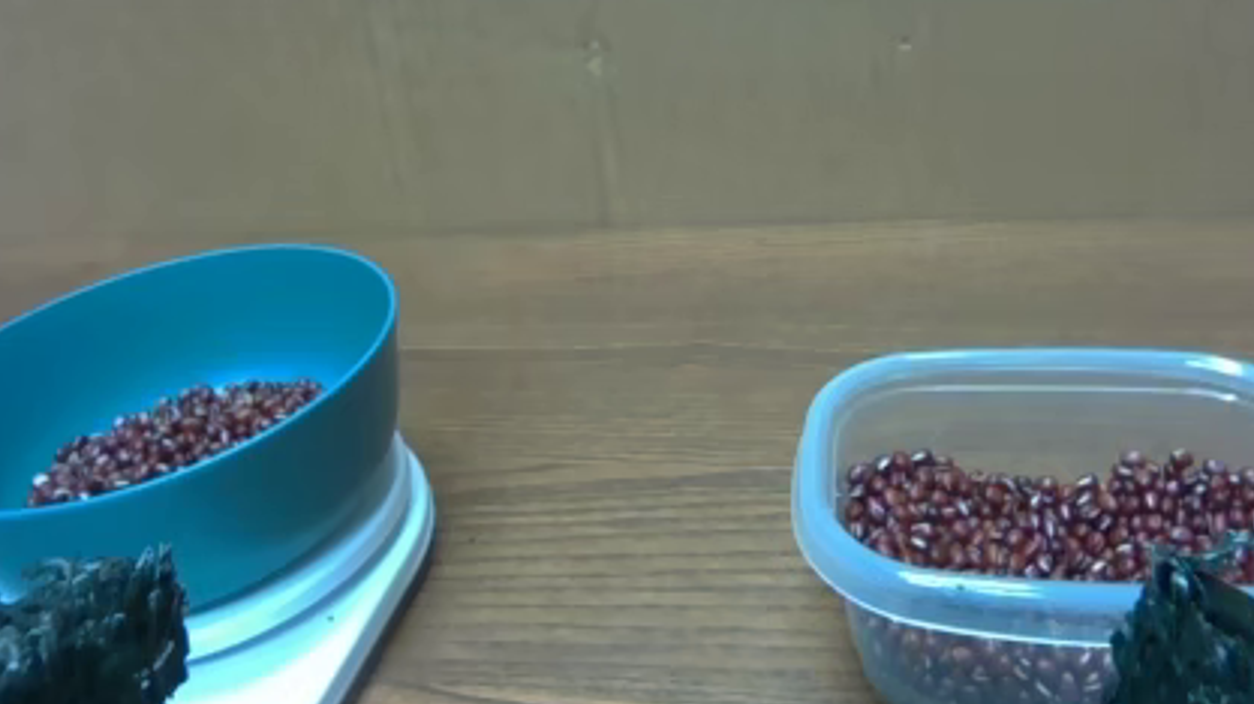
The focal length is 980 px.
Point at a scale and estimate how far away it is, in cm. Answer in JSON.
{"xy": [287, 642], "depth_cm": 31.4}
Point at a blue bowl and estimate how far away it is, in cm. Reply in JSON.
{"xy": [281, 311], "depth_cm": 41.1}
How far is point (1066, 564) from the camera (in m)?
0.299
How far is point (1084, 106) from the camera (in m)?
0.565
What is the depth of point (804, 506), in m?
0.276
